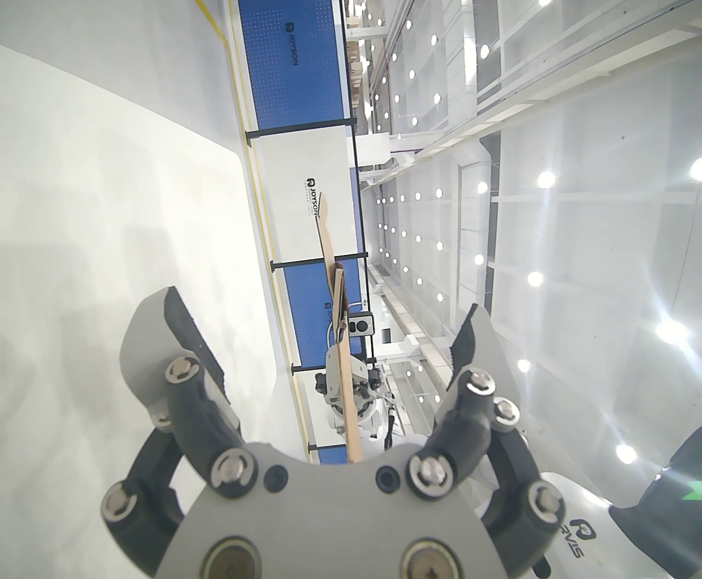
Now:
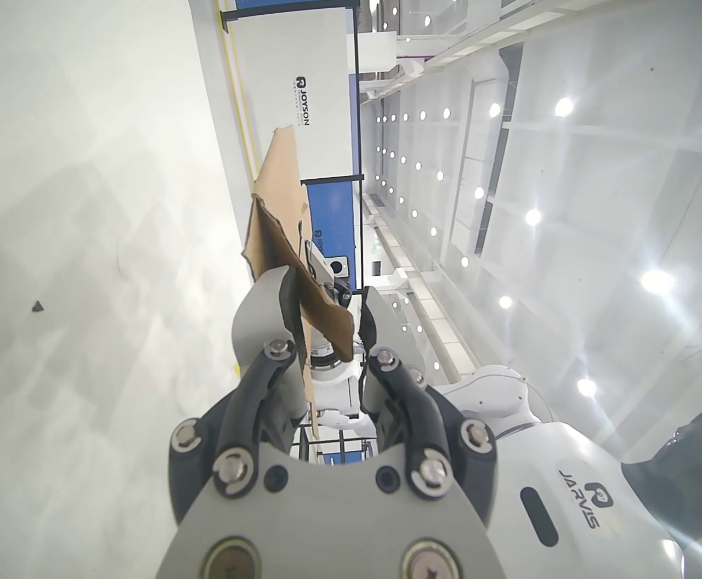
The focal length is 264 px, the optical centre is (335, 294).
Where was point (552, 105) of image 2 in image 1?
[535, 179]
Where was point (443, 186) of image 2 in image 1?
[444, 255]
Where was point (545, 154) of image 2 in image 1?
[535, 221]
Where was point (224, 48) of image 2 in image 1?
[248, 159]
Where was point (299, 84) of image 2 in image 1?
[309, 184]
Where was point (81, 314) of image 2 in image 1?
hidden
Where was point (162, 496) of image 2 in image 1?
hidden
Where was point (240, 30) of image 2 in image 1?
[261, 145]
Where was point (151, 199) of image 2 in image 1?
[217, 299]
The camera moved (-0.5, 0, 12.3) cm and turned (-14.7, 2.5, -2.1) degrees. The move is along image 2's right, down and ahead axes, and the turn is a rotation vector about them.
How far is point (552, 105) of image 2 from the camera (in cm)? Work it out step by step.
Same point in image 1: (535, 179)
Lens distortion: too large to triangulate
Depth by eye ≈ 353.9 cm
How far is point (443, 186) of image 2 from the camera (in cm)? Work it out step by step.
Same point in image 1: (444, 255)
Lens distortion: small
Corrected for the turn = (444, 255) rotated by (14.7, -2.5, 2.1) degrees = (441, 187)
Disparity in x = 441 - 443 = -2 px, too small to triangulate
Depth by eye ≈ 628.7 cm
